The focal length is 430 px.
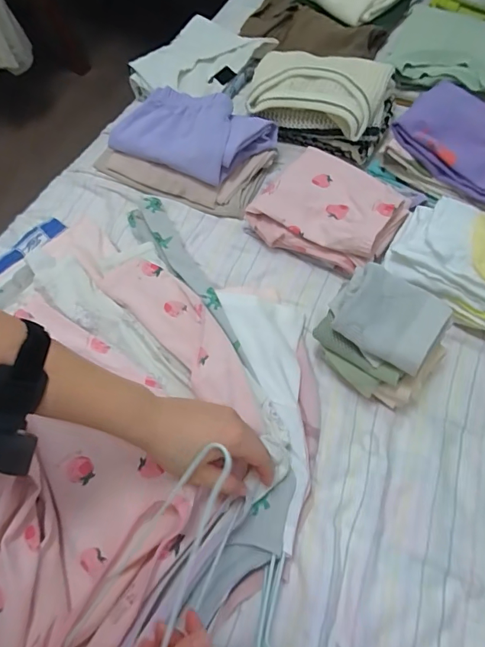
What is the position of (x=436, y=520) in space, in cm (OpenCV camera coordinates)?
(19.1, 19.3, 46.2)

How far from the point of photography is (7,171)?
1.412m

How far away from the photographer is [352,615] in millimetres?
432

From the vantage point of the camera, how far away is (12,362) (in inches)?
11.88

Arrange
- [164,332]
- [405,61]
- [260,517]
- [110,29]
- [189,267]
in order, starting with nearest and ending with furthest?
[260,517]
[164,332]
[189,267]
[405,61]
[110,29]

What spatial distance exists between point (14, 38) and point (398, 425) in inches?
55.53

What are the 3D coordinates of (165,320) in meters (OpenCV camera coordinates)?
(-0.090, -0.006, 0.505)

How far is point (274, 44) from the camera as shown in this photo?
28.53 inches

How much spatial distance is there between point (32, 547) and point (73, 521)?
41mm

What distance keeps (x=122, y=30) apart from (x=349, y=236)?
54.02 inches

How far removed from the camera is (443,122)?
1.957ft

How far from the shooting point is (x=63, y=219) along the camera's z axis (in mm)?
631

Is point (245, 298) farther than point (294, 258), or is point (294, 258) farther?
point (294, 258)

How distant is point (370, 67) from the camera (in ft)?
2.083

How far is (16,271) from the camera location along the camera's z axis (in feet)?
1.807

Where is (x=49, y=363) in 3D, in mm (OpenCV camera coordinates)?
(-143, 28, 318)

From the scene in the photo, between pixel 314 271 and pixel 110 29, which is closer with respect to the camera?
pixel 314 271

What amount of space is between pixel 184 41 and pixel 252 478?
0.743 m

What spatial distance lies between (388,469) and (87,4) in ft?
5.469

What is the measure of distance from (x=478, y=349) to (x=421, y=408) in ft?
0.367

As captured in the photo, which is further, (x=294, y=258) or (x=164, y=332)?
(x=294, y=258)

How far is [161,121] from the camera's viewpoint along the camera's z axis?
2.058ft

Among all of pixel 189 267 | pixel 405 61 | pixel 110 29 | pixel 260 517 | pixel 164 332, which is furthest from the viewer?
pixel 110 29
